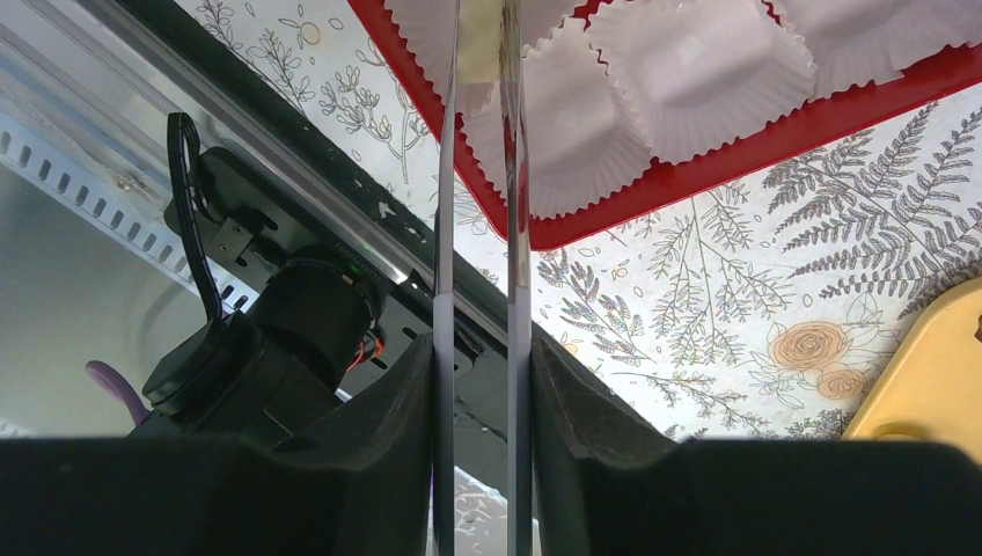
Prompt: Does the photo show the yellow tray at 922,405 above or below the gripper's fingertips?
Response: below

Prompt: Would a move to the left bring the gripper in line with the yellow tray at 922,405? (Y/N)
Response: N

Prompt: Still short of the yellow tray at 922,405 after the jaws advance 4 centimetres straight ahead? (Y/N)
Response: Y

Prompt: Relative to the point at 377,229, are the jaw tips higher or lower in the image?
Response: lower

